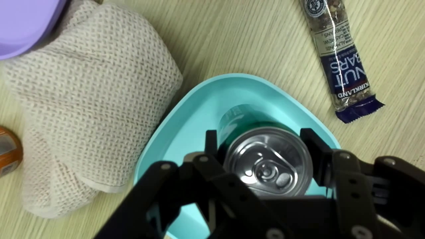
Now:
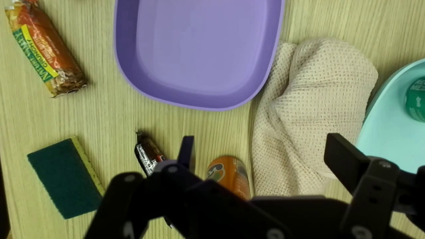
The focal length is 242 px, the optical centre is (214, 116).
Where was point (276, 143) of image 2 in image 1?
hidden
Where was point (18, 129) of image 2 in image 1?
out of view
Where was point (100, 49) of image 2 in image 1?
out of view
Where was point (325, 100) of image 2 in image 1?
[83, 79]
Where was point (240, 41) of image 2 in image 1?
out of view
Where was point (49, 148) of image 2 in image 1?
out of view
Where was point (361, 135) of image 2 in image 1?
[166, 147]
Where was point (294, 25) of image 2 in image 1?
out of view
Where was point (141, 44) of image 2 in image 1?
out of view
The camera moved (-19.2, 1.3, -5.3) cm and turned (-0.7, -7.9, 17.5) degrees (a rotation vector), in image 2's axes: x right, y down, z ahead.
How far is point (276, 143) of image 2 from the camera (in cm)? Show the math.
Same point in image 1: hidden, so can't triangulate
Depth by eye ≈ 31.7 cm
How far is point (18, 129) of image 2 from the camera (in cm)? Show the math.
Same point in image 1: out of view, so can't triangulate
Depth by eye ≈ 34.4 cm
